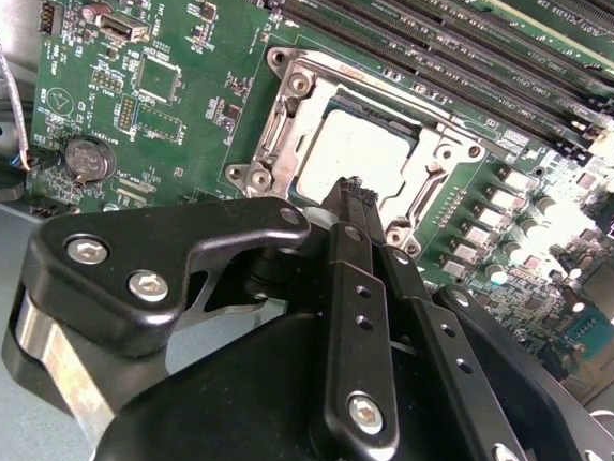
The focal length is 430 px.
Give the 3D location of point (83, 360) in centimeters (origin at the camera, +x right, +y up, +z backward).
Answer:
(-3.5, -2.0, -6.7)

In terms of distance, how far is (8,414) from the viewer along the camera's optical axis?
14.0cm

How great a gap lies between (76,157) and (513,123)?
0.197 metres

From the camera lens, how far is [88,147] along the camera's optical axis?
0.645 feet

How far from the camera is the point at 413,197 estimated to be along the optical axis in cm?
19.4

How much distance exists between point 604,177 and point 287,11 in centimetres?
15.7

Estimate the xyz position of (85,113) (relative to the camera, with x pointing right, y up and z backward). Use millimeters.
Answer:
(-102, 54, -196)

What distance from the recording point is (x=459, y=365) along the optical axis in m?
0.082

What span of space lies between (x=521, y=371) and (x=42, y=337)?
0.099 m

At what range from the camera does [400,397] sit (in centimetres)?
7.8

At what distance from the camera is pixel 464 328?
0.353ft

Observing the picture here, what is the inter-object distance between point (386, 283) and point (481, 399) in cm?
4.3

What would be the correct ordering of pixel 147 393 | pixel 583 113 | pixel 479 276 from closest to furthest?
pixel 147 393
pixel 583 113
pixel 479 276

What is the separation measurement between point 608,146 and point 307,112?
122 mm

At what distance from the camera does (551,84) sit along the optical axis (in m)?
0.167

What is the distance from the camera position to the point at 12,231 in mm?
206

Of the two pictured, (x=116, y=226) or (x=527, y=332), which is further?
(x=527, y=332)

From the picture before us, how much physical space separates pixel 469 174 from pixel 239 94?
0.109 metres

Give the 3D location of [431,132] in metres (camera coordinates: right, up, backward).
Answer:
(0.053, 0.042, -0.179)

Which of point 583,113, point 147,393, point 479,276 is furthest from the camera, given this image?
point 479,276

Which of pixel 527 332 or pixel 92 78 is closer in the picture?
pixel 92 78

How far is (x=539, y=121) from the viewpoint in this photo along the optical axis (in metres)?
0.175
